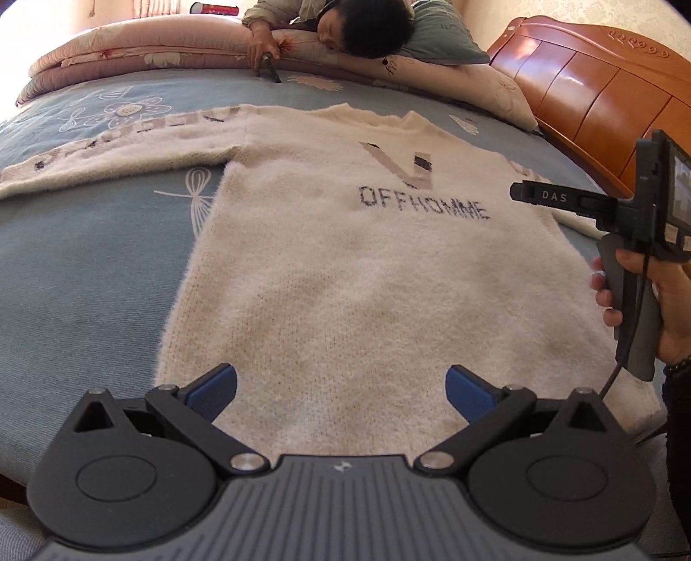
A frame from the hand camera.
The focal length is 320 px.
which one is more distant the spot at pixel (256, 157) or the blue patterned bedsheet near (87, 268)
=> spot at pixel (256, 157)
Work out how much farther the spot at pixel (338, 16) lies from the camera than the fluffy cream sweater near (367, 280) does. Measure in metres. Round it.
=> 0.34
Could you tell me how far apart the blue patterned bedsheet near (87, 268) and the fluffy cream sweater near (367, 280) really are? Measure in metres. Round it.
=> 0.23
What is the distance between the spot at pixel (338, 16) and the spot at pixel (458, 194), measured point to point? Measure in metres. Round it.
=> 0.62
